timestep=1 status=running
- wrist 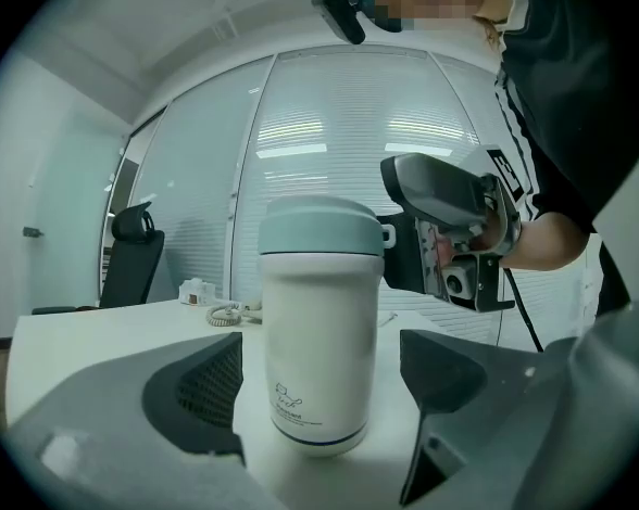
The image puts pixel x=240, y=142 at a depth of 25.6 in.
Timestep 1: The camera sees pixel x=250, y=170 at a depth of 25.0 in.
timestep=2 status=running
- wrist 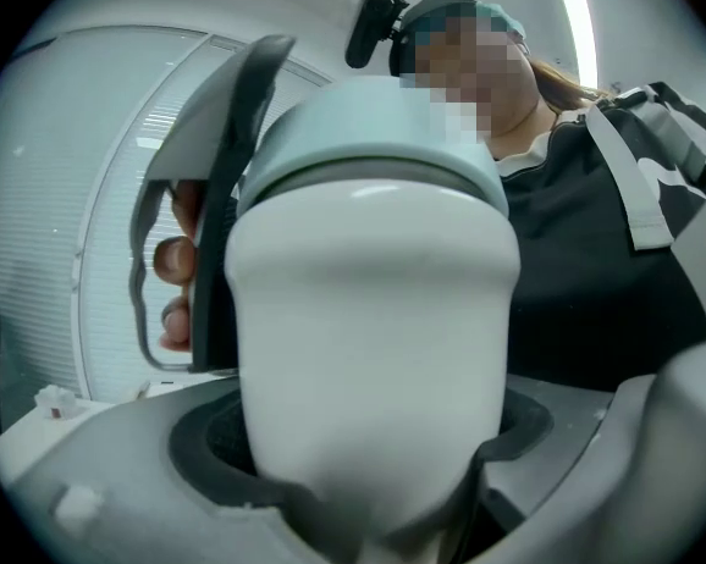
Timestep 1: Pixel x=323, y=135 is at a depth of 23.8 in.
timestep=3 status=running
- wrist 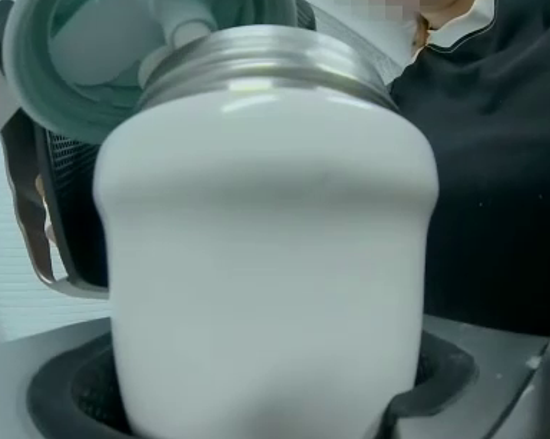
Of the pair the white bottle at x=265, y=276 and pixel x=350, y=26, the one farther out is pixel x=350, y=26.
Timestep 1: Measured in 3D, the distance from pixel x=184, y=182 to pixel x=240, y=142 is 15.1 in.
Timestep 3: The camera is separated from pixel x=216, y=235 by 2.0 in.
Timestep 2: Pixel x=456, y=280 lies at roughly 2.0 in from the camera.
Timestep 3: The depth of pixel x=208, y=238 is 2.0 in.
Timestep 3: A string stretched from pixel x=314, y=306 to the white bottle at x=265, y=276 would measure 0.6 in.
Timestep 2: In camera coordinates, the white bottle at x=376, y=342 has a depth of 1.9 in.
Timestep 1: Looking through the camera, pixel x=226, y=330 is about 11.4 in away.
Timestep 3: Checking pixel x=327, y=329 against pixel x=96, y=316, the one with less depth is pixel x=327, y=329.
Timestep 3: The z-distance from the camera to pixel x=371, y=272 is 2.2 in.
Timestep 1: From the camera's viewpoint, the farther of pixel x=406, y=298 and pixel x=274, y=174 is pixel x=274, y=174.
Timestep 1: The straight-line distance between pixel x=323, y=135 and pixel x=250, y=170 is 13.6 in.
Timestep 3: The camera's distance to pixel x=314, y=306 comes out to 2.1 in.
